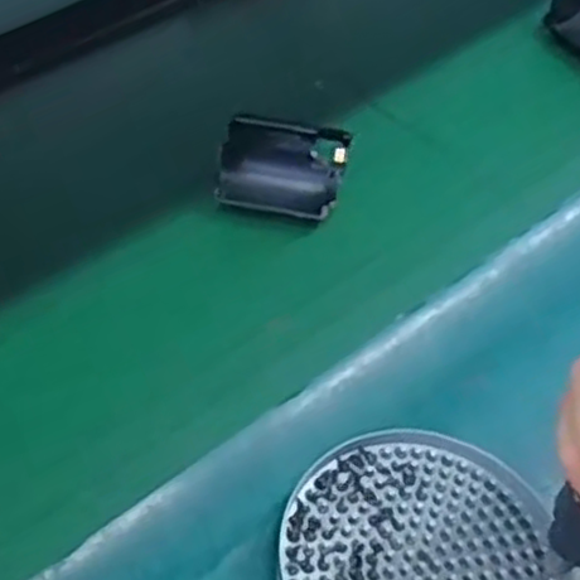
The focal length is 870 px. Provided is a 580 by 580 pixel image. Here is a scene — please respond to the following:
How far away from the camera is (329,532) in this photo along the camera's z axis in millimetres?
362

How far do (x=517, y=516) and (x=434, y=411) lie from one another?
0.227ft

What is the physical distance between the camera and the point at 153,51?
2.009ft

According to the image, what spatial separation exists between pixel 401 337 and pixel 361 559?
12.2cm

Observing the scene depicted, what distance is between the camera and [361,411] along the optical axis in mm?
413

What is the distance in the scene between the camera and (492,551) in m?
0.366

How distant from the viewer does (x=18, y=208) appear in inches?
20.13

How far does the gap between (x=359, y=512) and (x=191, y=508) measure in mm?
72

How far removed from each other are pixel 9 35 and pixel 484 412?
0.398m

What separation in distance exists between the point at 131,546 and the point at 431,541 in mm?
125

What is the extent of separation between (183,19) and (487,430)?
373 millimetres

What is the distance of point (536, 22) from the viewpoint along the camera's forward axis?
629 mm

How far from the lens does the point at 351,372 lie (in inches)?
16.62

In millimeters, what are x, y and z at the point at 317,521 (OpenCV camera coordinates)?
(11, 97, 364)

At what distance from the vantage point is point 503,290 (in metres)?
0.467

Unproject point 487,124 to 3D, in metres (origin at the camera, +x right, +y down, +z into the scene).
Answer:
(0.126, -0.107, 0.583)

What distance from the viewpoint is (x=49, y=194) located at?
526mm

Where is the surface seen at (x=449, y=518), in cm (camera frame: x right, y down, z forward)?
(6.7, 9.7, 37.3)
